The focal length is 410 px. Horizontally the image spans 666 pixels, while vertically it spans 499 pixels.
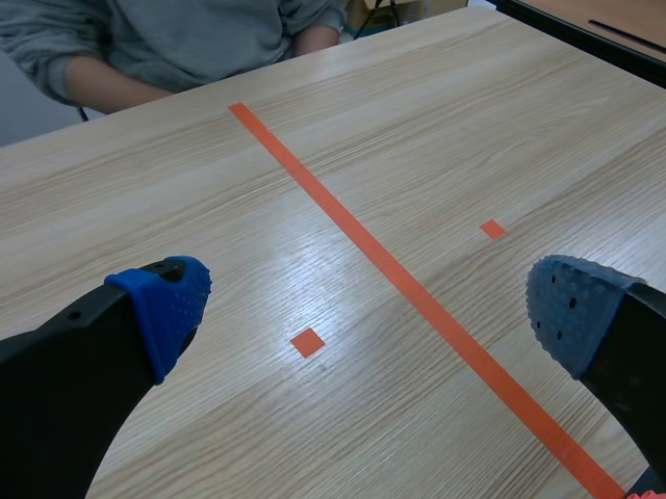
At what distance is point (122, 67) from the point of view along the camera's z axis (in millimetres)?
606

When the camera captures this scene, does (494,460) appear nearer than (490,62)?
Yes

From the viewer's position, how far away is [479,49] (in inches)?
24.31

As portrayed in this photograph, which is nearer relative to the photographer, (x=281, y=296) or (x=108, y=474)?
(x=108, y=474)

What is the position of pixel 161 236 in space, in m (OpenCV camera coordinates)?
(-0.167, -0.020, 0.389)

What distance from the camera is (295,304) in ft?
1.15

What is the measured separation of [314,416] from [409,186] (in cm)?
25.6

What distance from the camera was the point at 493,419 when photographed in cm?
29.6

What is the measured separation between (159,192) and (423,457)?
0.35m

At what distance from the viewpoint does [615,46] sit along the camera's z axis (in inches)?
23.60

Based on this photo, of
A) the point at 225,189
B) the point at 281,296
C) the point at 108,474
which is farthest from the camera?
the point at 225,189

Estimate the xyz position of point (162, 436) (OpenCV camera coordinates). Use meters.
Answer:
(-0.122, 0.125, 0.285)

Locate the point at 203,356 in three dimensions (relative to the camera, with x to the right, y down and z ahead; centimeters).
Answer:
(-10.5, 7.7, 32.0)

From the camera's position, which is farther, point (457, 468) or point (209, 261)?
point (209, 261)

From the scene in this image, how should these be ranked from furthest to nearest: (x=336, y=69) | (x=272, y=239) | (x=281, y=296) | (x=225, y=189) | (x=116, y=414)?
(x=336, y=69)
(x=225, y=189)
(x=272, y=239)
(x=281, y=296)
(x=116, y=414)

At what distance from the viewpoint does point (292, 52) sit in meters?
0.69

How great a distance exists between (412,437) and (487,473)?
0.177 feet

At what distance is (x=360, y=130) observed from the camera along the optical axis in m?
0.49

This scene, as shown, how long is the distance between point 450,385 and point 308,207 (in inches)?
8.48

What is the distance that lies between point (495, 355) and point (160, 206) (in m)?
0.34

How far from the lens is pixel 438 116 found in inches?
20.14

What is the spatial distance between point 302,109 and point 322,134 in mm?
56

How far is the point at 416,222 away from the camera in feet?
1.33
